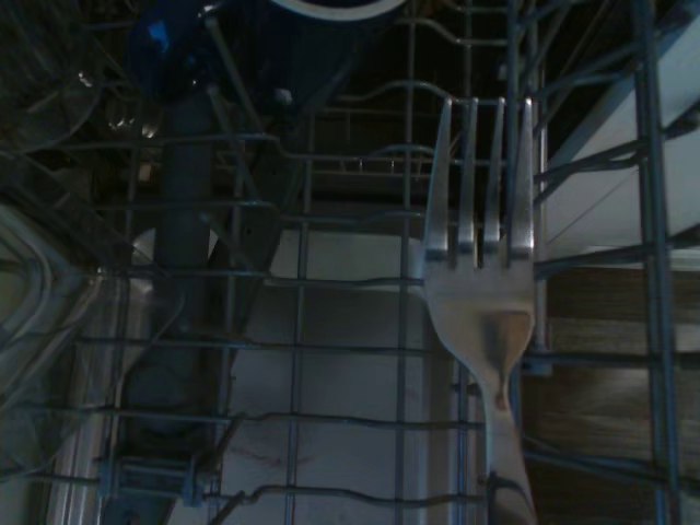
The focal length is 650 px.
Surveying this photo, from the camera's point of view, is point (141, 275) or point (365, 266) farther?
point (365, 266)

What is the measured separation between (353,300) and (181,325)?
15.26 inches

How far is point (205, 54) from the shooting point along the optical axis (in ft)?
0.81

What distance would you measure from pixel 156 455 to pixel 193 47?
0.590 feet

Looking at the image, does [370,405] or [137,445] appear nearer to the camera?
[137,445]

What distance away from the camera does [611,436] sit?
3.211ft

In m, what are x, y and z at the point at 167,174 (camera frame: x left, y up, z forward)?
(0.093, 0.045, 0.321)

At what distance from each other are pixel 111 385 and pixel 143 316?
1.46 inches

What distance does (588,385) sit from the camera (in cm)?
98.5

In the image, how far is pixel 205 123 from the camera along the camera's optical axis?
322mm

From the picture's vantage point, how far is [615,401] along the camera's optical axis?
0.98 meters

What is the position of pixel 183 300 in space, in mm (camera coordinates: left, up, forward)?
(83, -16, 309)

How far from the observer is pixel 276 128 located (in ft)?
1.08

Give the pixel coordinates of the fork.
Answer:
[481, 275]

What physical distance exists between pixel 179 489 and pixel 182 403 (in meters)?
0.04

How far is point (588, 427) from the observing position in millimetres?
979

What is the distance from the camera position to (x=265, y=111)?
29.5 centimetres
